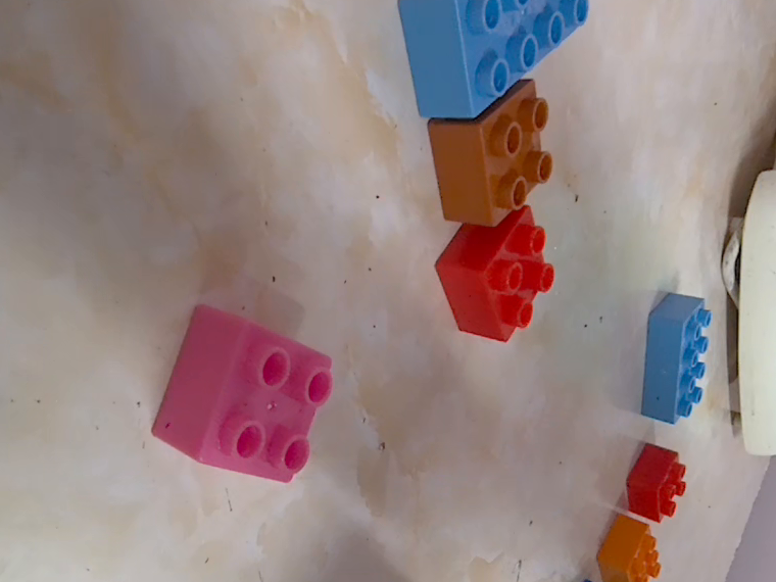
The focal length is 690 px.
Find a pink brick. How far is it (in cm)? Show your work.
Location: (246, 394)
Opposite edges: (173, 373), (312, 421)
Size in pixels = sqrt((312 - 173)^2 + (421 - 373)^2) = 147 px
Actual size ≈ 3.5 cm
Depth = focal length * actual size / size in pixels = 690 * 3.5 / 147 = 16.4 cm
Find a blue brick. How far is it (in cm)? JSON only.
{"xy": [498, 11], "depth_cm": 17.7}
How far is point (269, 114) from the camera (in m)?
0.16
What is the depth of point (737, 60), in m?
0.39
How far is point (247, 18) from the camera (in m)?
0.15
